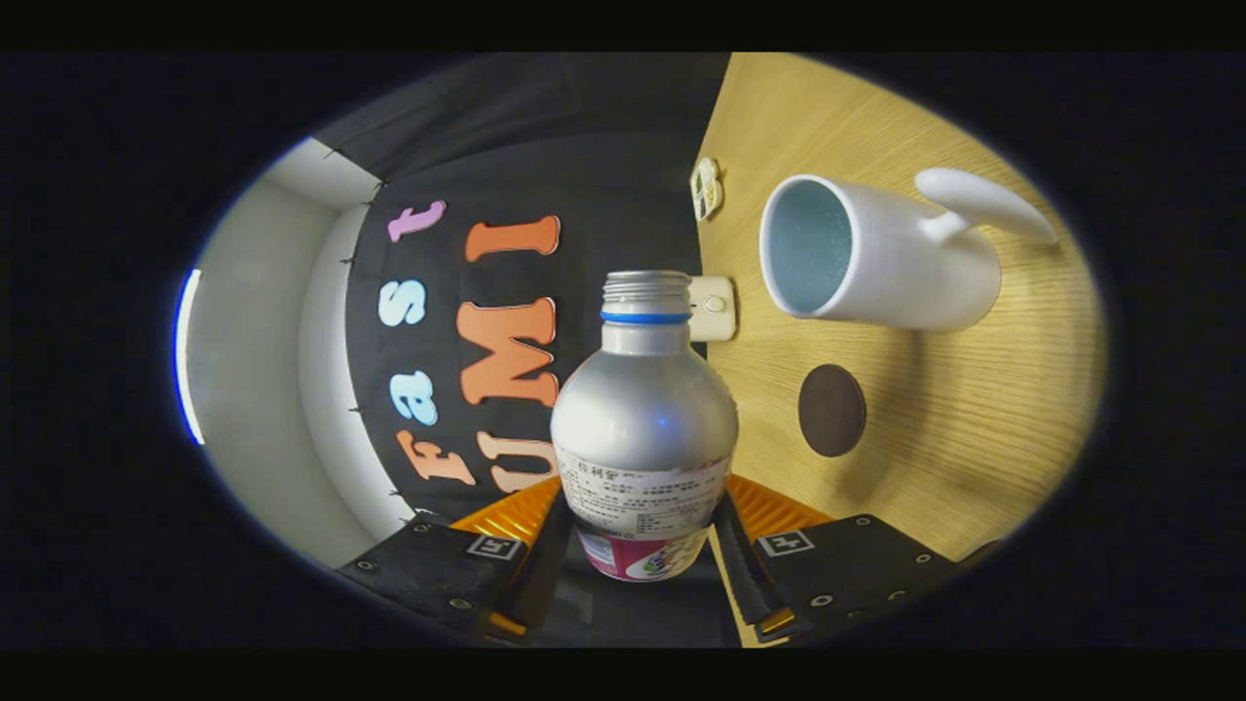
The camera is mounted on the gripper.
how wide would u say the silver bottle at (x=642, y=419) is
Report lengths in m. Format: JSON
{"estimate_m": 0.060}
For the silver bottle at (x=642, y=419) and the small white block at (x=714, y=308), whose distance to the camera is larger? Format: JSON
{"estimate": "small white block"}
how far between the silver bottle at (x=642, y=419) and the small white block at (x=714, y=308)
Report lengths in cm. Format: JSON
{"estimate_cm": 38.0}
